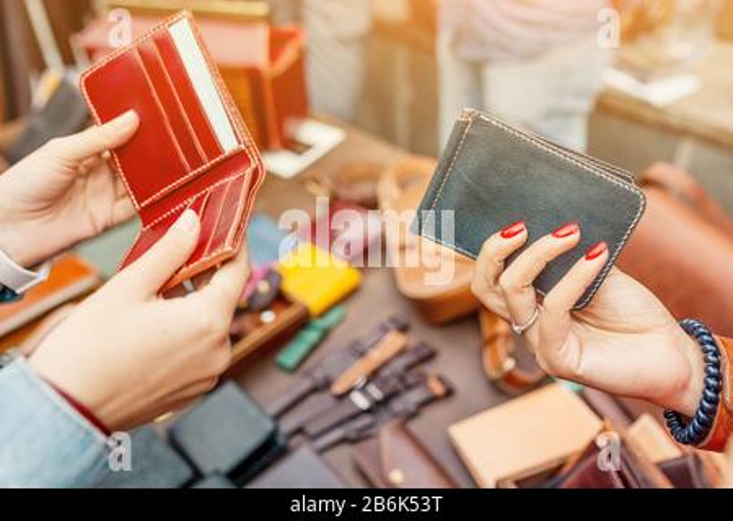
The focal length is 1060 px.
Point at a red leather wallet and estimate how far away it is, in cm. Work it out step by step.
Position in the image: (179, 142)
Opposite edges: (147, 35), (215, 266)
Span in the image = √((215 - 147)² + (266 - 35)²) = 241 px
True span ≈ 13.5 cm
Depth = focal length × true span / span in the image = 1060 × 13.5 / 241 = 59.4 cm
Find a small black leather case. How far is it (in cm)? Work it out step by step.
Position in the image: (526, 194)
Opposite edges: (435, 175), (637, 222)
Span in the image = √((637 - 435)² + (222 - 175)²) = 207 px
True span ≈ 10.6 cm
Depth = focal length × true span / span in the image = 1060 × 10.6 / 207 = 54.3 cm
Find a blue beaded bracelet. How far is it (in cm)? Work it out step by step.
Position in the image: (709, 391)
Opposite edges: (691, 443), (709, 329)
Span in the image = √((709 - 691)² + (443 - 329)²) = 115 px
True span ≈ 6.1 cm
Depth = focal length × true span / span in the image = 1060 × 6.1 / 115 = 56.2 cm
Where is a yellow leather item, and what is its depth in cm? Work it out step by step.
Position in the image: (316, 279)
Opposite edges: (279, 267), (355, 288)
Span in the image = √((355 - 279)² + (288 - 267)²) = 79 px
True span ≈ 6.5 cm
Depth = focal length × true span / span in the image = 1060 × 6.5 / 79 = 87.2 cm
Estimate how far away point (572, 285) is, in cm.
54.7
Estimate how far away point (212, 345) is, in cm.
57.3
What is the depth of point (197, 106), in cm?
58.0
